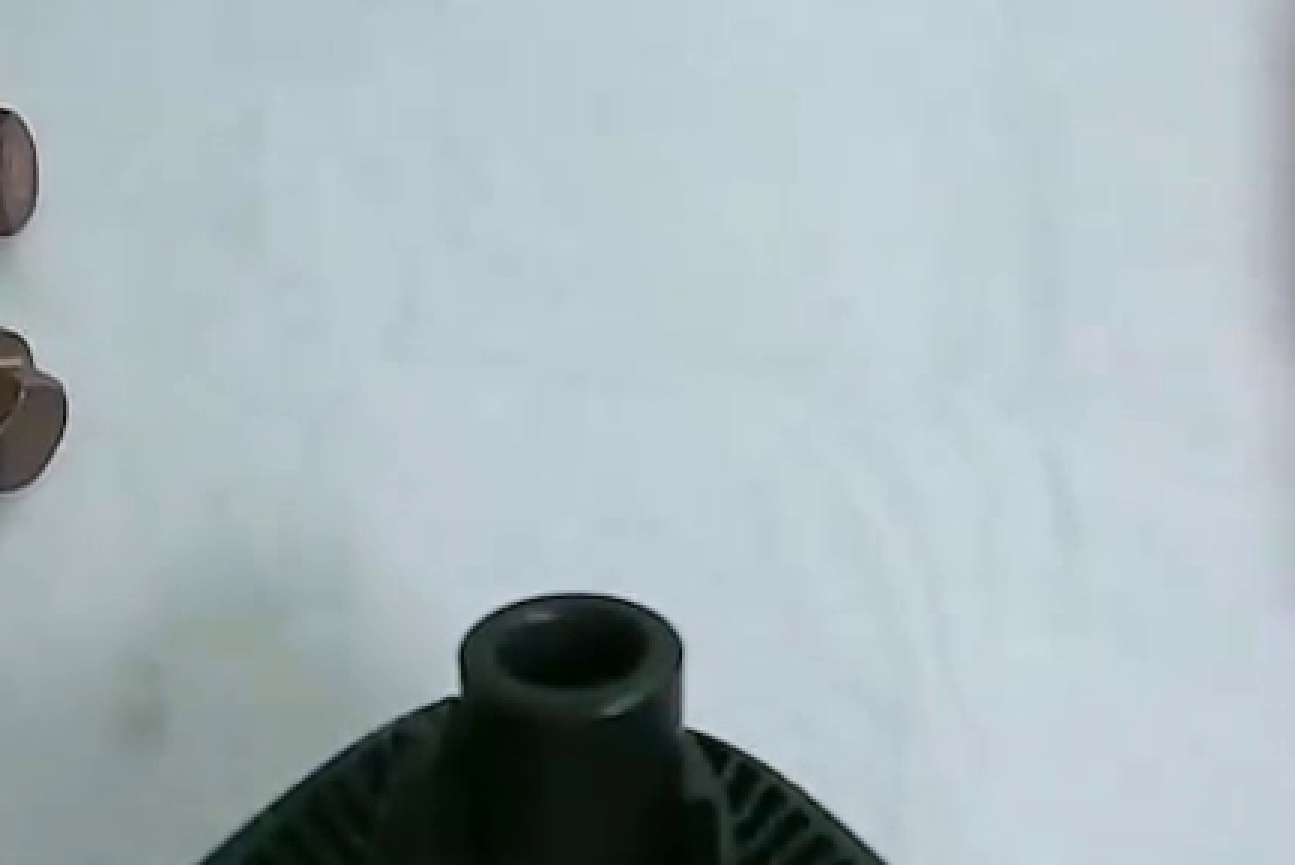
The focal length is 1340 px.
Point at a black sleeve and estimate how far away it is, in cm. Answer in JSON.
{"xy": [572, 806], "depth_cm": 11.8}
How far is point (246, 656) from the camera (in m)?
0.168
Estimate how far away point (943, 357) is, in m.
0.197
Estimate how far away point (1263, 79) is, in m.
0.221
